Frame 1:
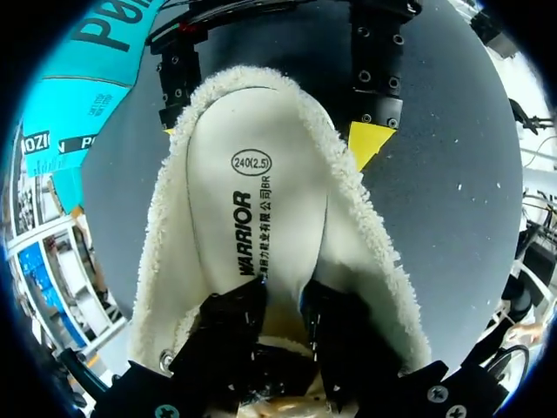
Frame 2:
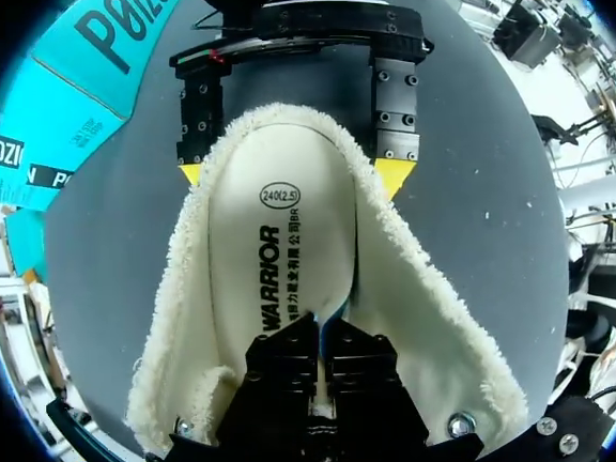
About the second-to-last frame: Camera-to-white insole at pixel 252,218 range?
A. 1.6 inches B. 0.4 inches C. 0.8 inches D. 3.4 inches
D. 3.4 inches
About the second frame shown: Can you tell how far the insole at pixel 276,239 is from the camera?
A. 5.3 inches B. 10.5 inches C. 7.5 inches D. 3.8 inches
D. 3.8 inches
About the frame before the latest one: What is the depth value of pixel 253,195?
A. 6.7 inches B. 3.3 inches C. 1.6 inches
B. 3.3 inches
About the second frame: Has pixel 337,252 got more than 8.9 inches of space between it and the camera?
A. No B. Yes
A. No
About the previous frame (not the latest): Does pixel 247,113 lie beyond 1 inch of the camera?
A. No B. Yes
B. Yes
